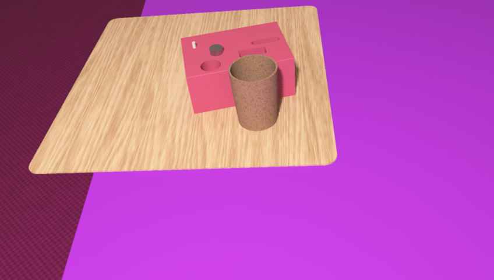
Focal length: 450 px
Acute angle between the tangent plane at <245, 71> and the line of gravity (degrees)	2
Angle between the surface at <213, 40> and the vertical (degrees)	90
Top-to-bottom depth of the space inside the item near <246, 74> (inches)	3
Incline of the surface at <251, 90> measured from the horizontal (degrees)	88
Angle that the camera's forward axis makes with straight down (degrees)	47
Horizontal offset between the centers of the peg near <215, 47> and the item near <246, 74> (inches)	4
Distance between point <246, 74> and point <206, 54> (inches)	3
